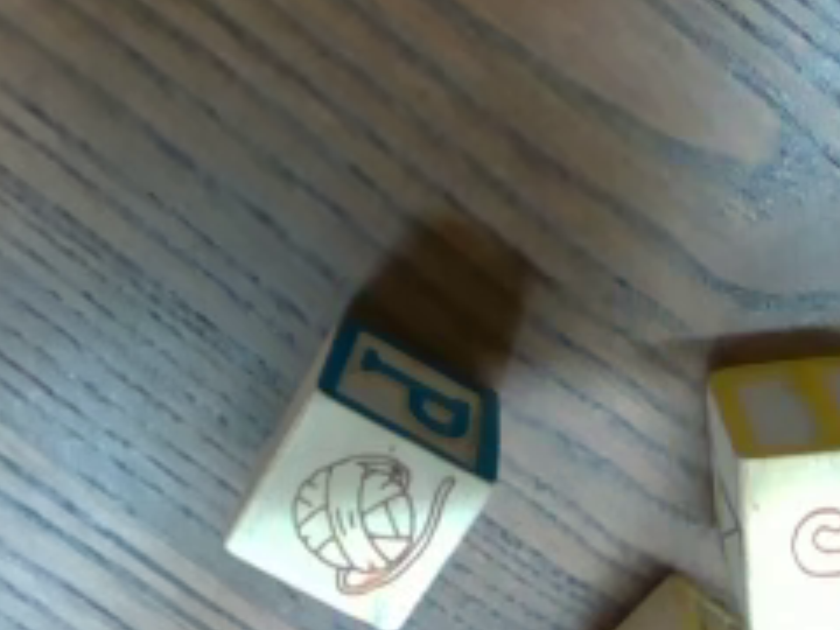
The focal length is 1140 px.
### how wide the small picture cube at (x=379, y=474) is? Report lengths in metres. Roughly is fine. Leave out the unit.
0.03

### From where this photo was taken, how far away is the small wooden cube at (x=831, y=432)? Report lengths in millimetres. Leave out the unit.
161

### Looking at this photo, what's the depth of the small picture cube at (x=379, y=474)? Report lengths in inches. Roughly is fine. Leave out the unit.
6

